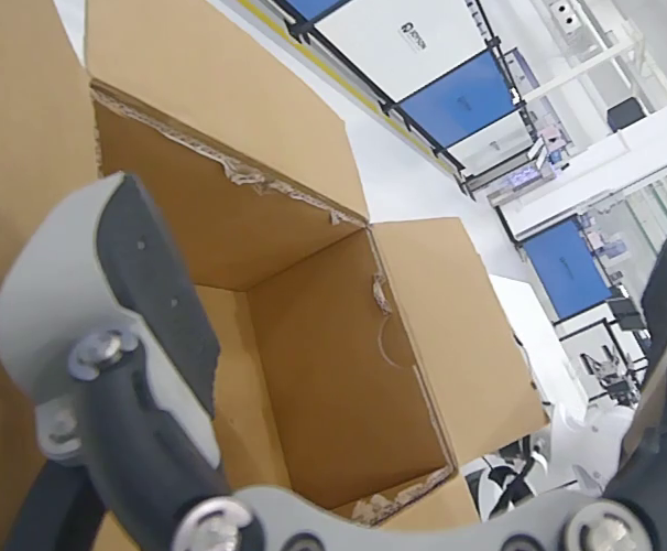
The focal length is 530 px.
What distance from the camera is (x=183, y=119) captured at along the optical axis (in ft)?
1.020

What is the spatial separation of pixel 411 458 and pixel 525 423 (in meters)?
0.119

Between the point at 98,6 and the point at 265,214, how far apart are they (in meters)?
0.192

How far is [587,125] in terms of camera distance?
244.05 inches

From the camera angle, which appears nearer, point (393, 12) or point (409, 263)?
point (409, 263)

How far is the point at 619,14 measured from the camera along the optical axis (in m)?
6.019

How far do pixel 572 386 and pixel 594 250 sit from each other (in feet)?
15.568

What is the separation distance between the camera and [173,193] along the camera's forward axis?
363 mm

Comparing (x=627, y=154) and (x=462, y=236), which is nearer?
(x=462, y=236)

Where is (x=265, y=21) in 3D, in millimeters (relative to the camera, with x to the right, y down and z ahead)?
(-395, -1427, 2861)

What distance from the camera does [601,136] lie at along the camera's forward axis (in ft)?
20.245

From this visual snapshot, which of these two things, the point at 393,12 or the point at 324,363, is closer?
the point at 324,363

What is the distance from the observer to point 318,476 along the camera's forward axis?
50.0 cm

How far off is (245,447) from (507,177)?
19.797 ft

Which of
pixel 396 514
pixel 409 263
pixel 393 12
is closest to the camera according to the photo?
pixel 396 514

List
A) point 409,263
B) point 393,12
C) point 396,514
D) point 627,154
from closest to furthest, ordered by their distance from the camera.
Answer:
point 396,514, point 409,263, point 393,12, point 627,154

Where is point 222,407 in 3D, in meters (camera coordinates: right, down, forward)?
(-0.091, 0.109, 0.481)

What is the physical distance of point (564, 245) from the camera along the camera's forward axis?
6.065 meters

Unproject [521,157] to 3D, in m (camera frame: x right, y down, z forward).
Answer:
(2.119, -1.319, 5.632)

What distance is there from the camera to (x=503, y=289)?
184.9cm

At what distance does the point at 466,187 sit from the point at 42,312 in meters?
5.866

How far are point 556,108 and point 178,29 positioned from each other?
6.982 meters

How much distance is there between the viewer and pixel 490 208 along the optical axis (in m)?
6.301
